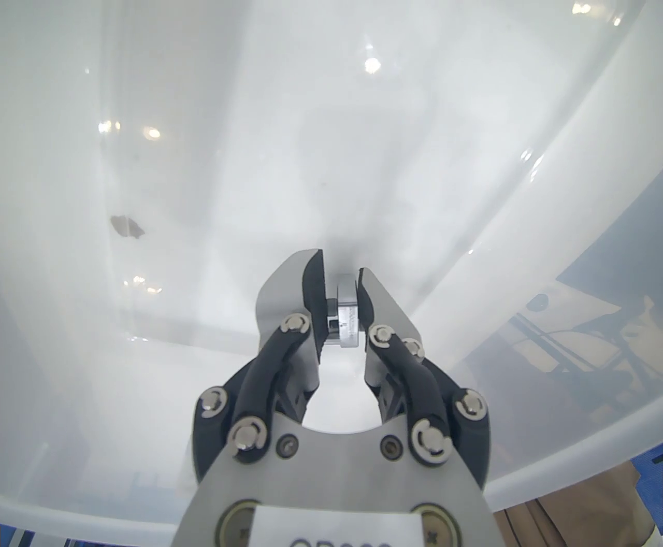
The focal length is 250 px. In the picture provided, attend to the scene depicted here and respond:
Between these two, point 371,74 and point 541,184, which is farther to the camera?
point 541,184

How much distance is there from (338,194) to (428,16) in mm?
76

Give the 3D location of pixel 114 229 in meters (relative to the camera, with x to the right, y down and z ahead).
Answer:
(-0.114, -0.025, 0.133)

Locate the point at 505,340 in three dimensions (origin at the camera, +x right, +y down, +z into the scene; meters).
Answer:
(0.144, 0.051, 0.185)

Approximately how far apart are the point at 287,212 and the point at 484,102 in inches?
3.97

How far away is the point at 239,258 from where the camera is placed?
14.3cm

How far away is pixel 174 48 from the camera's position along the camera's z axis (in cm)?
9.2

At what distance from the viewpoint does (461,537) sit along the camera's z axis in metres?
0.04

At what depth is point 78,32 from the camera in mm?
86

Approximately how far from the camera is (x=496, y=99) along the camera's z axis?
3.96 inches

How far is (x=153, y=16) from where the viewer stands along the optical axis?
0.281 ft

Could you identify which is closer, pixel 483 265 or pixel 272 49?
pixel 272 49

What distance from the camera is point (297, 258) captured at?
123mm

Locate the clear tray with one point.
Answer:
(518, 258)

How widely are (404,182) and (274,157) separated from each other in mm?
64

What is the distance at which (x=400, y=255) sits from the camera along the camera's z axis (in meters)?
0.15

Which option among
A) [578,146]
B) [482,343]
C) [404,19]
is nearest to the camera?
[404,19]

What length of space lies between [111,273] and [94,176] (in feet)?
0.20
